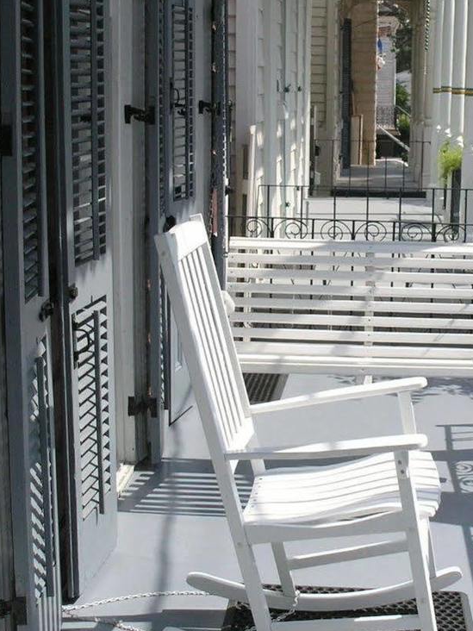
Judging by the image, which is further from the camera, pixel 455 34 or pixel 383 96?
pixel 383 96

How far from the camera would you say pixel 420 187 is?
1823cm

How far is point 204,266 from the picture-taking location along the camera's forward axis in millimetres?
3554

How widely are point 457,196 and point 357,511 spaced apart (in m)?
8.94

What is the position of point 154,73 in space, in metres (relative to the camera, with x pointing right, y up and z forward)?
(-0.29, 0.86, 4.57)

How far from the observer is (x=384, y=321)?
5769mm

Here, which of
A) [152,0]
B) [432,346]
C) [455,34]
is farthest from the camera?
[455,34]

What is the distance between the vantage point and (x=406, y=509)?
292 centimetres

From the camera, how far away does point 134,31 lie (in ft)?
14.8

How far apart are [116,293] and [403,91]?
201ft

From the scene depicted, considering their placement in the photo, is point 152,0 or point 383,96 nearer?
point 152,0

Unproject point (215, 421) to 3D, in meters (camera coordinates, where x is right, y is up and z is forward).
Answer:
(-0.05, -0.25, 3.01)

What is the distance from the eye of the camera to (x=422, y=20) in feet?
72.6

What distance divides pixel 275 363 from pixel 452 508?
4.91ft

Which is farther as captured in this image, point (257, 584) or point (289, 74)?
point (289, 74)

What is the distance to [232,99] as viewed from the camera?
920cm

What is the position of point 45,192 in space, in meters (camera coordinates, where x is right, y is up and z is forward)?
(-0.45, 0.29, 3.03)

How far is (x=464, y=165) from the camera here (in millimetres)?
10793

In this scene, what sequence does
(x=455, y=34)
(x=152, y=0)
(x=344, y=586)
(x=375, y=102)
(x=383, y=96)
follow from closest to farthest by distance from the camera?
(x=344, y=586) → (x=152, y=0) → (x=455, y=34) → (x=375, y=102) → (x=383, y=96)

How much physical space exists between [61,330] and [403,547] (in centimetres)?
100

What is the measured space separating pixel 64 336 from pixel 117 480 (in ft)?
3.89

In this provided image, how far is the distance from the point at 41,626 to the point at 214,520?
123 cm

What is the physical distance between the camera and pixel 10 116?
276 cm
